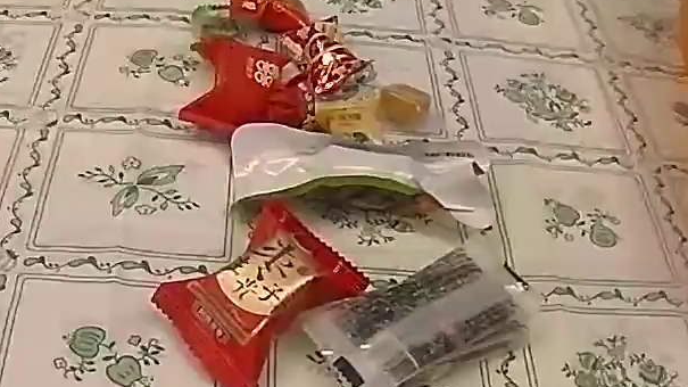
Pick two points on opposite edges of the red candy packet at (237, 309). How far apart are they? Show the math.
Actual size: about 6.4 cm
Edge pixels: (191, 352), (318, 238)
Size in the image = sqrt((318 - 191)^2 + (352 - 238)^2) = 171 px
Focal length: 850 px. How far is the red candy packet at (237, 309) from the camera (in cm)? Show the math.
Depth = focal length * actual size / size in the image = 850 * 6.4 / 171 = 31.8 cm
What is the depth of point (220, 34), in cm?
42.7
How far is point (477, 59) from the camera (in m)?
0.459
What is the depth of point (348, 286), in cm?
32.2
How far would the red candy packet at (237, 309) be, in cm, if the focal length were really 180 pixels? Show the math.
Depth = focal length * actual size / size in the image = 180 * 6.4 / 171 = 6.7 cm
